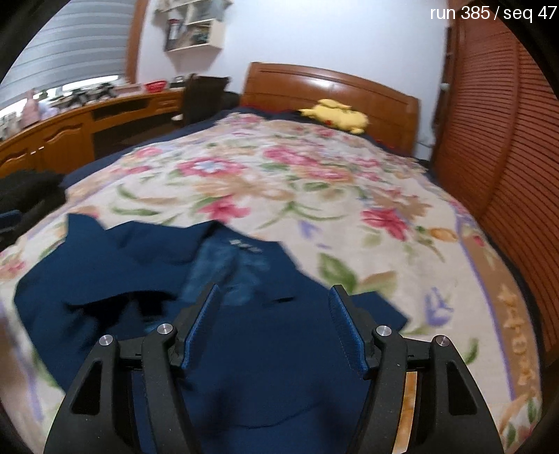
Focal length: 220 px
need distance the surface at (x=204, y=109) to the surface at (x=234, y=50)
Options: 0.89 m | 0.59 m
0.89 m

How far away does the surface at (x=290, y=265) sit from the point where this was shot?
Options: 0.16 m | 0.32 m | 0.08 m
0.32 m

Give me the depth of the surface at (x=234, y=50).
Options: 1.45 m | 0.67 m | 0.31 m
1.45 m

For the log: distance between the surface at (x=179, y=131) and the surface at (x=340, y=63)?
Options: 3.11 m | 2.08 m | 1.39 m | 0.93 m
1.39 m

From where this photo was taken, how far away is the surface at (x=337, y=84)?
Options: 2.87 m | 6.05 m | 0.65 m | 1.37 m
1.37 m

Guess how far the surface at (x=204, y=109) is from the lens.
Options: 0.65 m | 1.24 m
1.24 m

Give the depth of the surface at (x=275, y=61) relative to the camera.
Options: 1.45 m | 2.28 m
1.45 m

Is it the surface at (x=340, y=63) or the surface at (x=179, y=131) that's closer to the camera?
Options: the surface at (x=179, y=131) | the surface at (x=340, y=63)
the surface at (x=179, y=131)

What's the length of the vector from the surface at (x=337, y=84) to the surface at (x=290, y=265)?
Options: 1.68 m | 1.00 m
1.68 m

